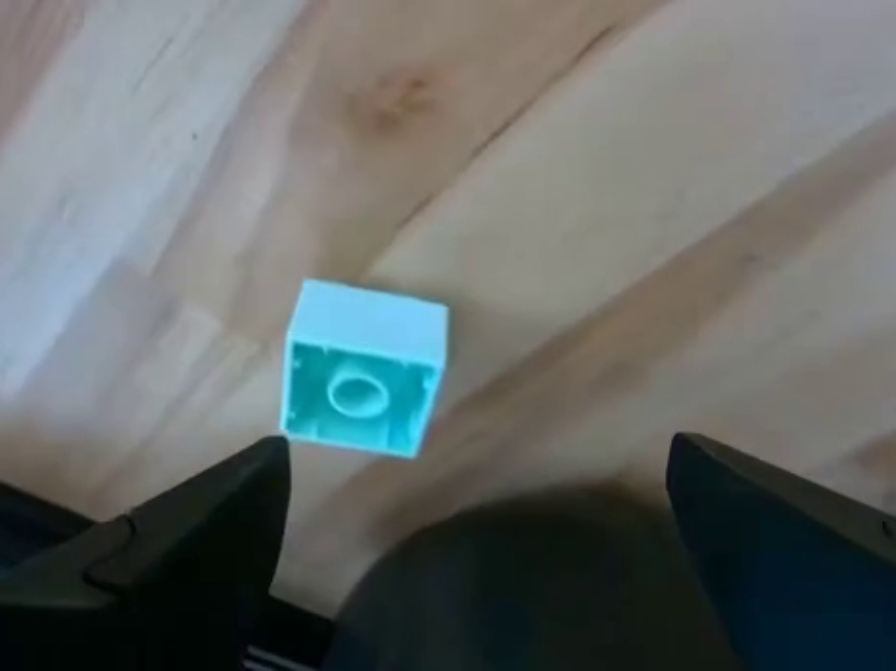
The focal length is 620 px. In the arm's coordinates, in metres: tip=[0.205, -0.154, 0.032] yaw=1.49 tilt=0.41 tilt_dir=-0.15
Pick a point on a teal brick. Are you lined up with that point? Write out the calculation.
Teal brick: pixel (367, 365)
Where the gripper would land: (478, 300)
Gap right in the picture ≈ -0.024 m
Gap up in the picture ≈ -0.002 m
Picture right, in the arm's axes = (cos(yaw), sin(yaw)) = (cos(1.49), sin(1.49)) = (0.081, 0.997)
Picture up, in the arm's axes = (-sin(yaw), cos(yaw)) = (-0.997, 0.081)
Move = gap right × picture right + gap up × picture up = -0.024 × (0.081, 0.997) + (-0.002) × (-0.997, 0.081) = (0.000, -0.024) m
Target = tip + move = (0.205, -0.154) + (0.000, -0.024) = (0.205, -0.178) m
Distance to move = √(0.000² + (-0.024)²) = 0.024 m
Lined up (within 0.02 m)? 0.024 ≥ 0.02, so no
